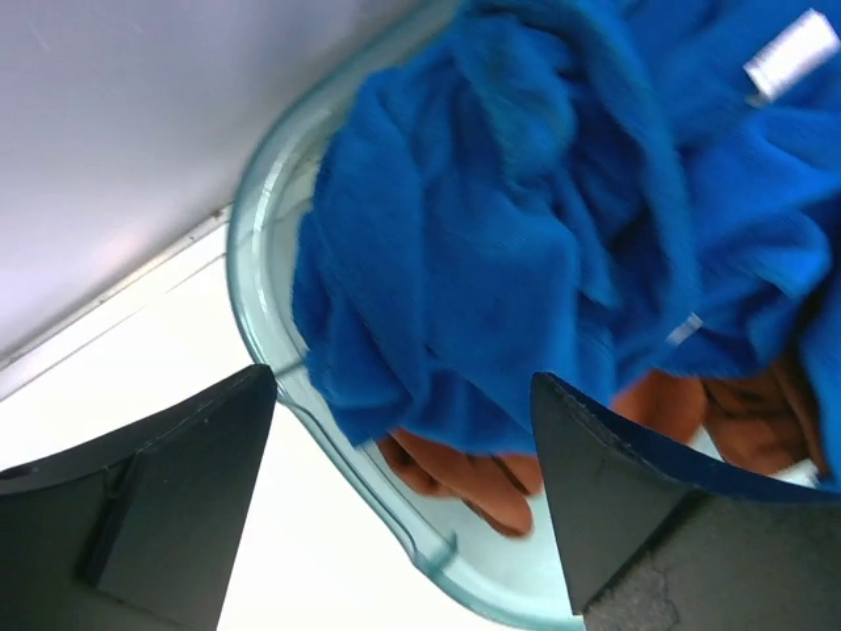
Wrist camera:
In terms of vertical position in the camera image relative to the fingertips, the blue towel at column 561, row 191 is further up.
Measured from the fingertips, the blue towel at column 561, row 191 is 3.3 inches away.
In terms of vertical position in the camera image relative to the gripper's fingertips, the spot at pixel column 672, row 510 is further down.
